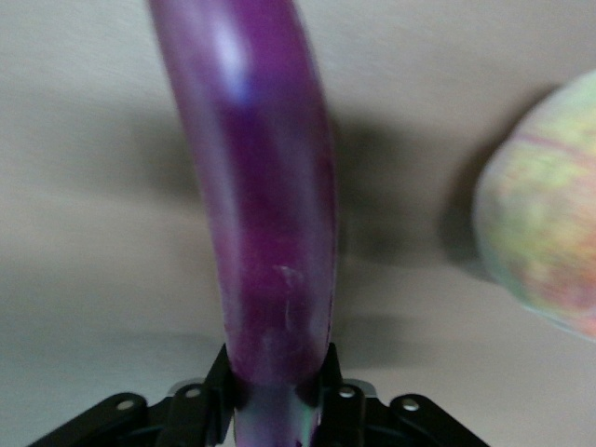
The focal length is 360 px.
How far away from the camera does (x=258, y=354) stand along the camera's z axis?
122mm

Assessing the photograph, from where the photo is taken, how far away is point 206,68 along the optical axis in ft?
0.33

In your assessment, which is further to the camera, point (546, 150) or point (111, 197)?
point (111, 197)

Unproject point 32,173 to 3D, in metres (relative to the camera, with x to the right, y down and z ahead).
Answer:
(-0.092, -0.018, 0.122)

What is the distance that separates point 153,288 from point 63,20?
9.5cm

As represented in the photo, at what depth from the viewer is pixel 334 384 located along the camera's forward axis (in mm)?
124

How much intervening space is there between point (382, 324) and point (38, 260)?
141mm

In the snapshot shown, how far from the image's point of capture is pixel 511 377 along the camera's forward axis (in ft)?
0.61

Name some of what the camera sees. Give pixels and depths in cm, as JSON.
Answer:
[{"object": "eggplant", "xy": [261, 186], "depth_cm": 10.8}, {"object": "peach", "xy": [544, 233], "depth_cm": 9.5}]

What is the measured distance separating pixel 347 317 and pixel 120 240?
0.10 meters

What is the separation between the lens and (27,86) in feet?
0.37

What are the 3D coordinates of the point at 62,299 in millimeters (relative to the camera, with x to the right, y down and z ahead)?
(-94, 28, 141)

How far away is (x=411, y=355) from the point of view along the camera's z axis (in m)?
0.17

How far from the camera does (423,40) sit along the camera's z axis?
0.12 metres

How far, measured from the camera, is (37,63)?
4.32 inches

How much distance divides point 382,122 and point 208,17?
0.212 feet

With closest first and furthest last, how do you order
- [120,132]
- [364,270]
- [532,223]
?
[532,223] → [120,132] → [364,270]

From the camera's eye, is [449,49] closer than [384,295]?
Yes
